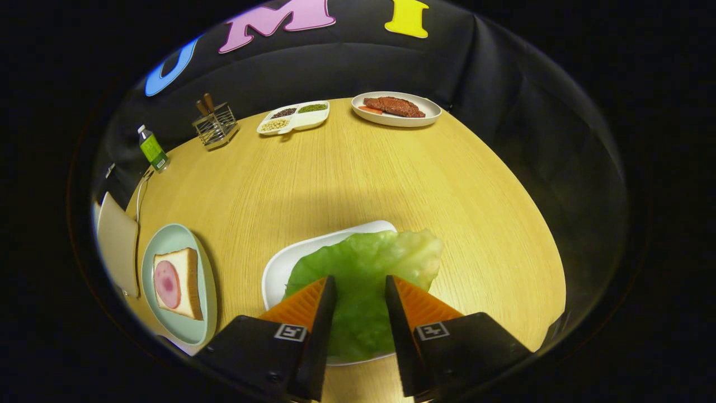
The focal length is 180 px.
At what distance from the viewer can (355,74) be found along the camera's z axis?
0.428 metres

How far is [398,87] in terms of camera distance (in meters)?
0.500

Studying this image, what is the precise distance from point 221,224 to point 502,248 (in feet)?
1.195

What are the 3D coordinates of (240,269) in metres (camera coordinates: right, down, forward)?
(-0.140, 0.079, 0.165)

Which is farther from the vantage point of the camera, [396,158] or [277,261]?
[396,158]

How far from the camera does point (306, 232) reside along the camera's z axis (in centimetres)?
19.2

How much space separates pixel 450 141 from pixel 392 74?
16.44 inches

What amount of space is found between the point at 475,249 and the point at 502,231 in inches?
2.07

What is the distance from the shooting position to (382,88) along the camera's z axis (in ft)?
1.617

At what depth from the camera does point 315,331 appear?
72 mm

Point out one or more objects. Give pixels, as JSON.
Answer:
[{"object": "single bread slice", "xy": [187, 282]}]

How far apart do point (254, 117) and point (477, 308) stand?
68.5 cm

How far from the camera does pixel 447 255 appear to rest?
167 millimetres

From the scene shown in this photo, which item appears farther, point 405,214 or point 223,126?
point 223,126

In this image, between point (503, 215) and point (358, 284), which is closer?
point (358, 284)

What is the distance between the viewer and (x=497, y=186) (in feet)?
0.714

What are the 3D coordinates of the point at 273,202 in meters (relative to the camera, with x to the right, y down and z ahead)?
(-0.117, -0.010, 0.220)

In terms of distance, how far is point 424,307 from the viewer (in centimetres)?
9.3
